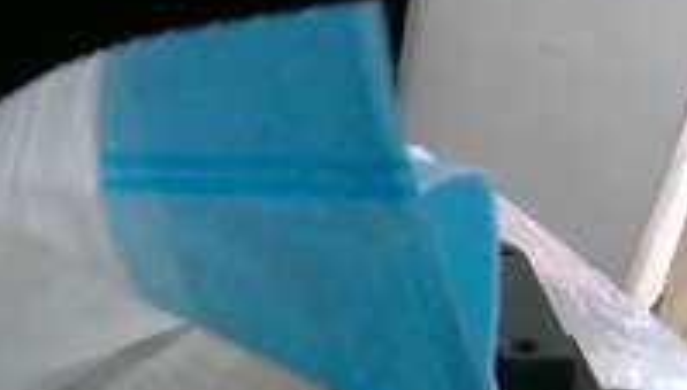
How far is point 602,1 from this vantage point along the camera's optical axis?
1714 millimetres

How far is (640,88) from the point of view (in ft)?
5.605

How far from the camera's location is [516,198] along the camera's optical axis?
1.912 metres

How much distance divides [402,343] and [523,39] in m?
1.844

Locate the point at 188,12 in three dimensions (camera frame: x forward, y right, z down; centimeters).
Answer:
(156.1, -31.0, -36.6)

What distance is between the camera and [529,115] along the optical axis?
6.078ft

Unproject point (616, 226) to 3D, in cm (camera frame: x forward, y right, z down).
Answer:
(179.2, 66.6, 7.6)

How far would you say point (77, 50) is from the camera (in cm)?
139.7

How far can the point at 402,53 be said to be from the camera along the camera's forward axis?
2000 millimetres

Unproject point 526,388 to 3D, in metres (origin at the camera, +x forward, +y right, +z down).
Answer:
(0.078, 0.020, 0.021)

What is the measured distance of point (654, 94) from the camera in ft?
5.555

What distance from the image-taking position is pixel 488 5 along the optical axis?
1.851m

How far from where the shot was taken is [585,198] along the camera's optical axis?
182.0cm
